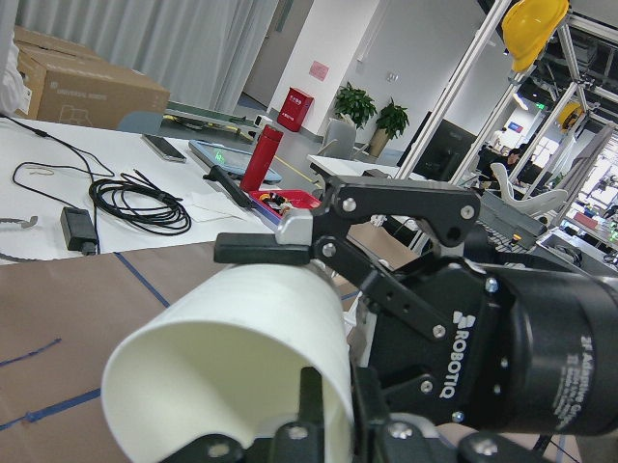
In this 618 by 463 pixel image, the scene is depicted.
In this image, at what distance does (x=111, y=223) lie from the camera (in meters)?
0.933

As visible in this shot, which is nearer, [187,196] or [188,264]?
[188,264]

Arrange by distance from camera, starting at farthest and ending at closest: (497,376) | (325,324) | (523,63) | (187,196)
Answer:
(523,63)
(187,196)
(497,376)
(325,324)

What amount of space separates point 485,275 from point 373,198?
0.062 metres

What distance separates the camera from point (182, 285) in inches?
28.54

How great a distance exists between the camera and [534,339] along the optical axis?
17.5 cm

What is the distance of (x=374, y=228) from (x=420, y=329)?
1269mm

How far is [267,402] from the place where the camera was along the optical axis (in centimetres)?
19.6

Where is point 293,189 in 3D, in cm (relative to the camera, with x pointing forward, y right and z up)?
(156.8, -6.4, 15.4)

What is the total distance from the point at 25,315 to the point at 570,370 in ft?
1.873

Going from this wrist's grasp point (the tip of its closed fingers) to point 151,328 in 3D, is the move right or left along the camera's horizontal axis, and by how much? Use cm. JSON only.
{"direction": "left", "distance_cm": 6.4}

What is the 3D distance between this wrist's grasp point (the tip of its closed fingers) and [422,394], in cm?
4.9

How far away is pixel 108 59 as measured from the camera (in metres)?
3.557

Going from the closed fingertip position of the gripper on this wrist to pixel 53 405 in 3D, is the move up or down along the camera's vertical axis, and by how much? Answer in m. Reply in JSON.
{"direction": "down", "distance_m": 0.118}

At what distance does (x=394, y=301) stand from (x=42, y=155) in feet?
3.636

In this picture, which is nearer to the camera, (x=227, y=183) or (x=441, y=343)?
(x=441, y=343)

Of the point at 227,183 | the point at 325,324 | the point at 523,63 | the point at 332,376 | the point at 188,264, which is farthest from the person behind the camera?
the point at 523,63

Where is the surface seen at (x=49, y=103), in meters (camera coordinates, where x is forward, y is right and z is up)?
(2.553, -1.496, 0.743)

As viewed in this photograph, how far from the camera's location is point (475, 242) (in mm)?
234

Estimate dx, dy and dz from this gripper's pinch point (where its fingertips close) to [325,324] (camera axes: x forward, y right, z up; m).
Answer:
(0.001, -0.007, 0.025)

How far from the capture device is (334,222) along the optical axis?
0.178 meters

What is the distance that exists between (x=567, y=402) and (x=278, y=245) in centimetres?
13.0

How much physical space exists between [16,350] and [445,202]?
506mm

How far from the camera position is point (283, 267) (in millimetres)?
187

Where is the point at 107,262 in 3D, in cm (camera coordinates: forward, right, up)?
(69.0, -31.4, -4.5)

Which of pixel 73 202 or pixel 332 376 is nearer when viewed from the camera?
pixel 332 376

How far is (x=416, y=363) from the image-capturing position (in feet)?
0.628
